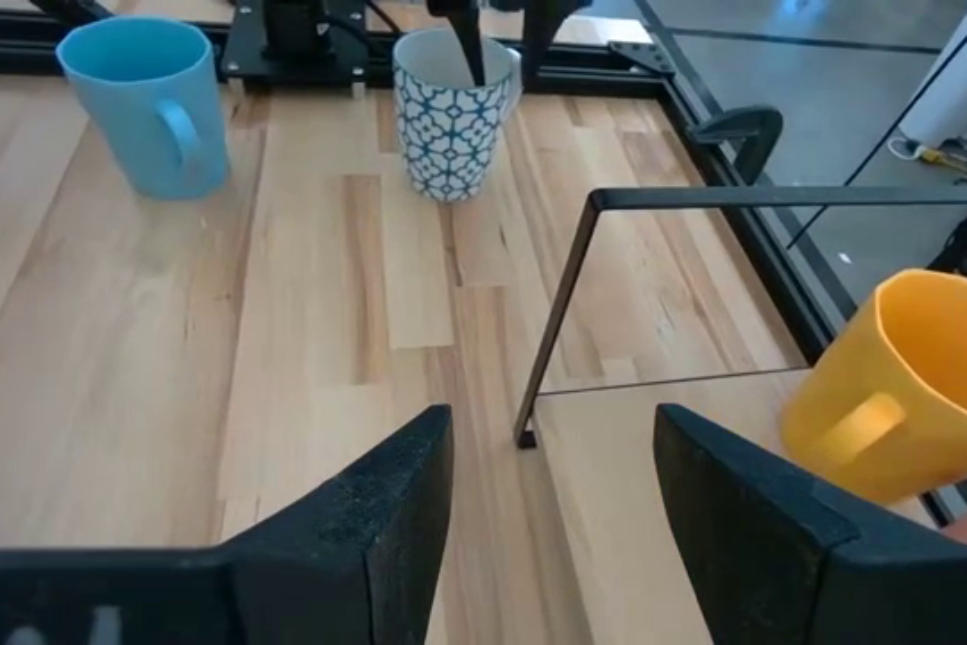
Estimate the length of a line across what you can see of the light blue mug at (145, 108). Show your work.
Actual span ≈ 8.1 cm
Opposite edges: (103, 132), (213, 72)
Span in the image = √((213 − 103)² + (132 − 72)²) = 125 px
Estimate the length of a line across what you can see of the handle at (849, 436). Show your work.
Actual span ≈ 3.9 cm
Opposite edges: (819, 461), (895, 401)
Span in the image = √((895 − 819)² + (461 − 401)²) = 97 px
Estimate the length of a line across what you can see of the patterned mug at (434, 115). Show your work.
Actual span ≈ 8.1 cm
Opposite edges: (396, 115), (507, 115)
Span in the image = 507 − 396 = 111 px
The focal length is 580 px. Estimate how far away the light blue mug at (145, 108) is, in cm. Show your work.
Distance = focal length × actual span ÷ span in the image = 580 × 8.1 ÷ 125 = 37.6 cm
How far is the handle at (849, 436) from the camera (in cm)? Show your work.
Distance = focal length × actual span ÷ span in the image = 580 × 3.9 ÷ 97 = 23.3 cm
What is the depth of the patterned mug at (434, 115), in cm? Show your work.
Distance = focal length × actual span ÷ span in the image = 580 × 8.1 ÷ 111 = 42.3 cm
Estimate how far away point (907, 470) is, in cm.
25.2
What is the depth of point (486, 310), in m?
0.404
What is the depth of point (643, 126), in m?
0.583
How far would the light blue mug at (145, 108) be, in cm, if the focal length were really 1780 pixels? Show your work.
Distance = focal length × actual span ÷ span in the image = 1780 × 8.1 ÷ 125 = 115.3 cm
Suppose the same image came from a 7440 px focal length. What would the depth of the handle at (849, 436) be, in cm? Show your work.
Distance = focal length × actual span ÷ span in the image = 7440 × 3.9 ÷ 97 = 299.1 cm
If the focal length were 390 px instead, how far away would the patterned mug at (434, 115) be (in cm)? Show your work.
Distance = focal length × actual span ÷ span in the image = 390 × 8.1 ÷ 111 = 28.5 cm
